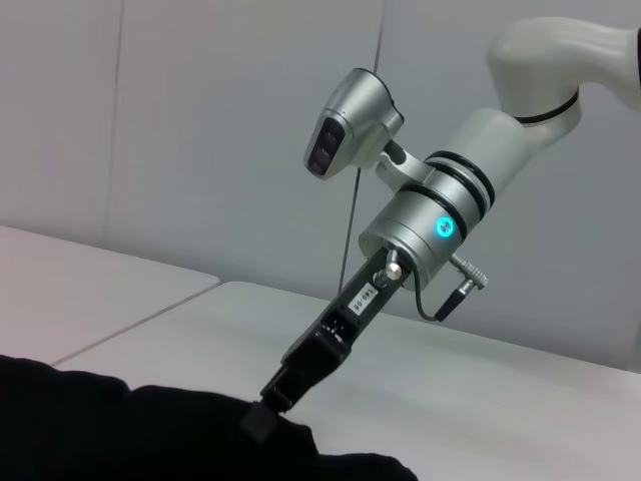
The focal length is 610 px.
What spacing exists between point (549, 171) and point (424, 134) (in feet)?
0.531

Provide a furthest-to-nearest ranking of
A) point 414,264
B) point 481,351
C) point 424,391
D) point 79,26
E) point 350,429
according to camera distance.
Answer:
point 79,26, point 481,351, point 424,391, point 350,429, point 414,264

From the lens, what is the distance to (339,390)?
576mm

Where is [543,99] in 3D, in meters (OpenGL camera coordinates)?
(0.178, 0.112, -0.477)

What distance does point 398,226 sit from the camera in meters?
0.431

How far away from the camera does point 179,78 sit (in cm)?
86.7

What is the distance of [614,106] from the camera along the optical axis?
29.02 inches

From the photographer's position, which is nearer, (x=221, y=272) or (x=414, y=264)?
(x=414, y=264)

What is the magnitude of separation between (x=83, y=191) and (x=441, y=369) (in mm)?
595

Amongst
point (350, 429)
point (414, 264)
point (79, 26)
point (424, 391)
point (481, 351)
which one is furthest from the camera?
point (79, 26)

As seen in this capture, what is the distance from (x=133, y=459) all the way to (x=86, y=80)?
2.176 feet

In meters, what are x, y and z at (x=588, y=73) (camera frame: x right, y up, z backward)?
(0.202, 0.126, -0.454)

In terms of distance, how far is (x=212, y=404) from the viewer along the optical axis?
0.476m

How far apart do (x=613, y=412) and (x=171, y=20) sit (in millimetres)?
731

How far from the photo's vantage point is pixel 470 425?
1.787 ft

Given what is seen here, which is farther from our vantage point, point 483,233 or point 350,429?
point 483,233

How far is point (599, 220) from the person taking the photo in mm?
762

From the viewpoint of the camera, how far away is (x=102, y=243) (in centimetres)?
93.9

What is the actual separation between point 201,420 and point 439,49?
0.553 meters

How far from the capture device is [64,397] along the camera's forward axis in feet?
1.528

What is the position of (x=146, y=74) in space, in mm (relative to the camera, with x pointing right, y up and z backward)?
(-238, 242, -878)

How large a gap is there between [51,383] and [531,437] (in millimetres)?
404

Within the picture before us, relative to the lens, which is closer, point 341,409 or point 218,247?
point 341,409
